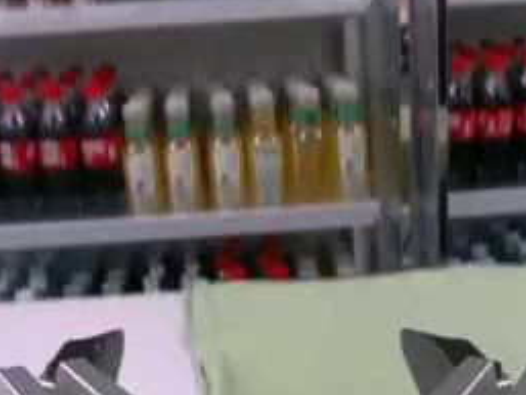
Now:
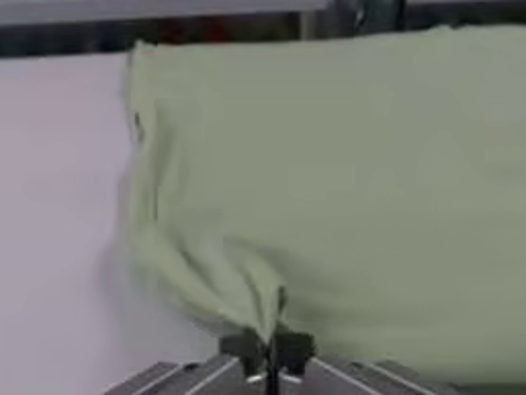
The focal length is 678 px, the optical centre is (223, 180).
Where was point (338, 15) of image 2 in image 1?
[387, 228]
